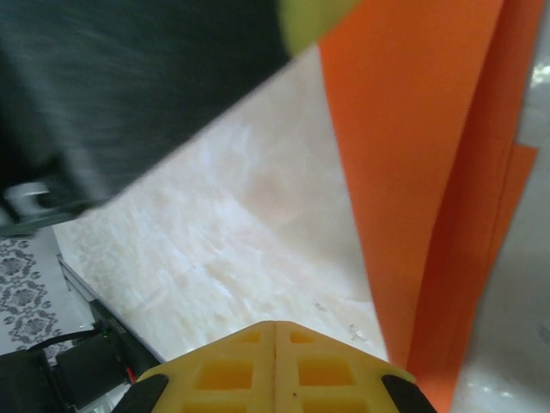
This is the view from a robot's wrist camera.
### Work out which of the paper seen at [421, 172] and the spot at pixel [7, 294] is closer to the camera.
the paper seen at [421, 172]

### Work out which of the spot at pixel [427, 32] and the spot at pixel [358, 234] is closer to the camera.
the spot at pixel [427, 32]

### Work out which of the spot at pixel [131, 199] and the spot at pixel [422, 381] is closer to the camera.
the spot at pixel [422, 381]

### Work out which of the spot at pixel [281, 155] and the spot at pixel [357, 135] is closer to the camera.
the spot at pixel [357, 135]

### If I drew a straight line from the paper seen at [421, 172] to the spot at pixel [422, 381], how long would it be (cm)?
6.2 cm

